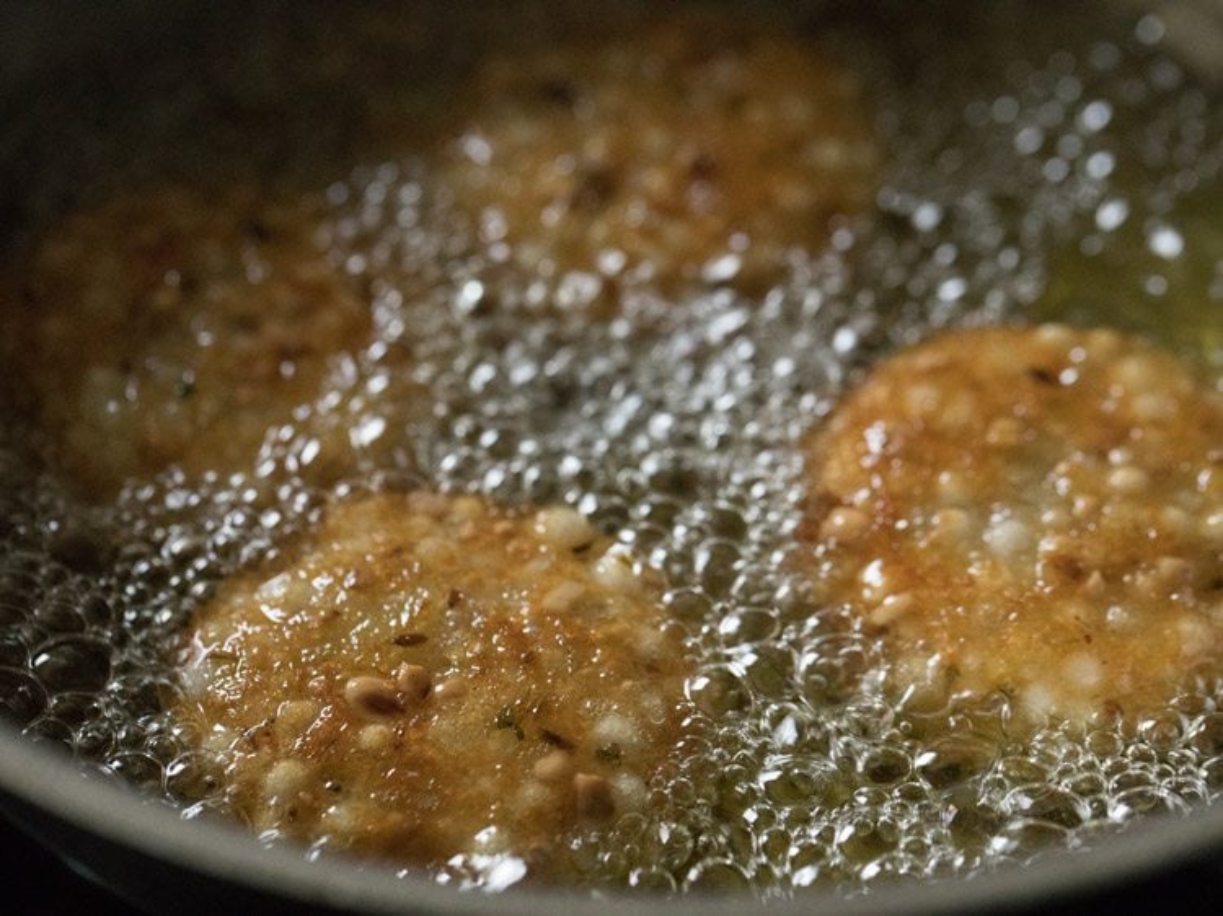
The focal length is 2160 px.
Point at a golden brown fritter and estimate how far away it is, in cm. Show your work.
Position in the image: (437, 683)
Edge pixels: (188, 683), (682, 683)
Size in pixels = 682 - 188 = 494 px
Actual size ≈ 6.3 cm
Distance = focal length × actual size / size in pixels = 2160 × 6.3 / 494 = 27.5 cm
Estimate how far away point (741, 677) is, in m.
0.289
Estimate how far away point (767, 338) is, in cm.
32.9
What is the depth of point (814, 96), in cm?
35.8
